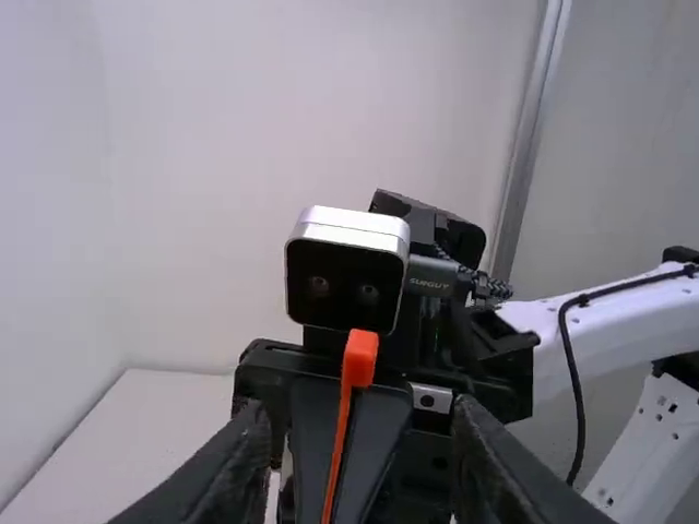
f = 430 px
I want to know how far the spot at pixel (87, 360) is from the pale upright strip seen at (535, 132).
95.1 centimeters.
How long would a straight line from the spot at pixel (210, 480) to the spot at pixel (271, 254) be?
83.9 centimeters.
Tell me the distance from the camera to the pale upright strip seen at (535, 132).
79.1 centimeters.
How far off is the spot at pixel (239, 464) from the spot at pixel (209, 210)?
83.9 centimeters.
What is the distance between the spot at pixel (666, 411) and the spot at pixel (114, 257), measured point to point?
93.9 centimeters.
Could you figure out which of the spot at pixel (666, 411) and the spot at pixel (239, 464) is farther away?
The spot at pixel (666, 411).
What distance separates the spot at pixel (209, 210) from the camera?
85.0 centimeters.
Could you figure out which of the spot at pixel (210, 480) and the spot at pixel (271, 254) is farther away?
The spot at pixel (271, 254).
